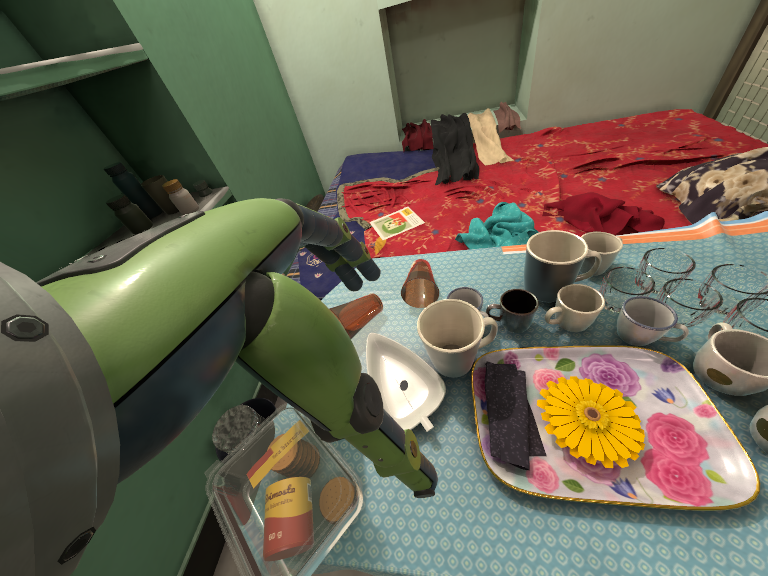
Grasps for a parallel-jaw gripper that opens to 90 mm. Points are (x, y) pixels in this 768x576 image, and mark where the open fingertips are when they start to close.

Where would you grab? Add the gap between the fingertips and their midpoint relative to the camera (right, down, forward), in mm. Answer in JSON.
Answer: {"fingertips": [[404, 278], [437, 276]], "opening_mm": 61, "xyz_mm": [69, -20, 533]}

